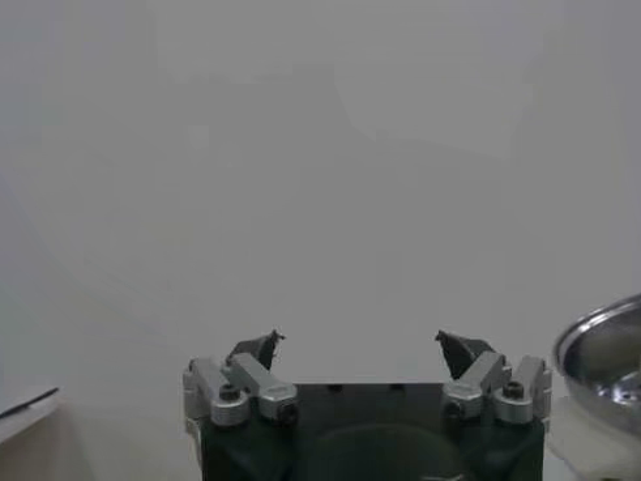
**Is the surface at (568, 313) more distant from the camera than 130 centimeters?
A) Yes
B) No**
B

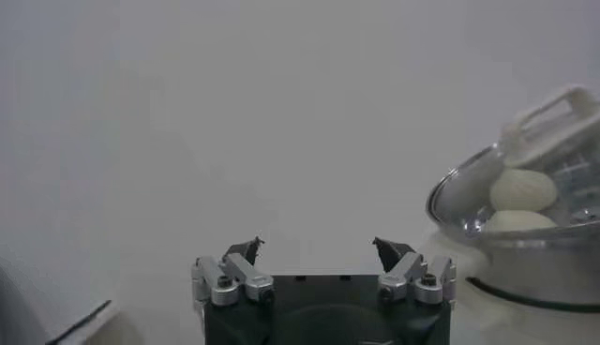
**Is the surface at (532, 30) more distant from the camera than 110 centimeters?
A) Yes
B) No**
B

